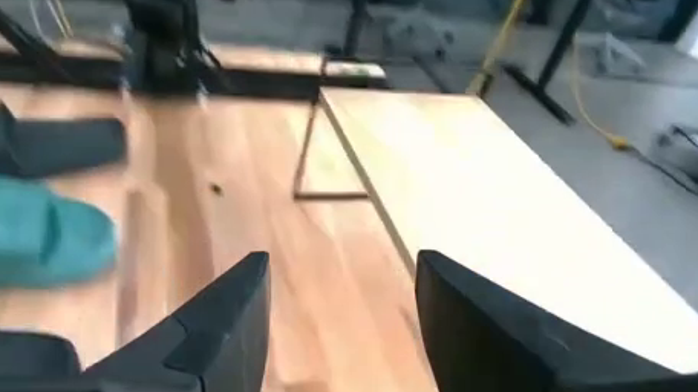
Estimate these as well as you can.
how far past the spot at (231, 366) is the spot at (210, 182), depth-wise
=> 0.5 m
Give me the difference in range between the spot at (617, 66) and the spot at (498, 363), the first being farther.
=> 4.1 m
how far between the spot at (231, 366) and the spot at (674, 14)
=> 5.5 m
Depth of the spot at (420, 45) from the viewer?
=> 3.6 m
How far does the camera sit from the spot at (674, 14)?
=> 4.5 m
Please determine how far apart the spot at (210, 182) and the spot at (692, 89) are.
=> 4.7 m
From this vantage point, how far off is the spot at (692, 89)?
=> 4.2 m
Tell me the distance between the spot at (498, 363) and the spot at (420, 45).
=> 3.8 m
